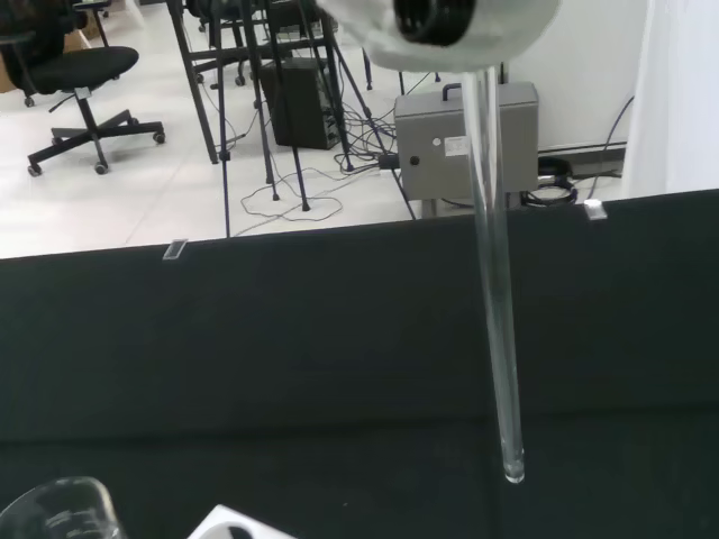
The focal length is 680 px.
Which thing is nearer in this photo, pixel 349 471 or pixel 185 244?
pixel 349 471

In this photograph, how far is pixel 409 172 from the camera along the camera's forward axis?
2.277 metres

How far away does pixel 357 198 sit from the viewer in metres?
2.621

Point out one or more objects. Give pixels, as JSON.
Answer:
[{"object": "rod", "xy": [497, 336]}]

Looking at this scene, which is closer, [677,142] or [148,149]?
[677,142]

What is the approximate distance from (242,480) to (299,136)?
267.2cm

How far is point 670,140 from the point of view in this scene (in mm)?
1576

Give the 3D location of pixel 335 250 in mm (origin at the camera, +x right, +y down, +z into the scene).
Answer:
(-32, -23, 794)

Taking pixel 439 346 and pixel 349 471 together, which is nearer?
pixel 349 471

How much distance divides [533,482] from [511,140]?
1.826 m

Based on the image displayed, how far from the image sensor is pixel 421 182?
2.291 metres

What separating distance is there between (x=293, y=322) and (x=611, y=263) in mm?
325

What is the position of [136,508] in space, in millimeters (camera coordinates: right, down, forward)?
(-164, 173, 503)

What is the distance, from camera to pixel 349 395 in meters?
0.575

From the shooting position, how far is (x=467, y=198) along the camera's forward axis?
2.363m

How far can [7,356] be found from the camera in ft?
2.280

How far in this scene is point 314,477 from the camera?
50.5 cm

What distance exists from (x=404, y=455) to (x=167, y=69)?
4.633m
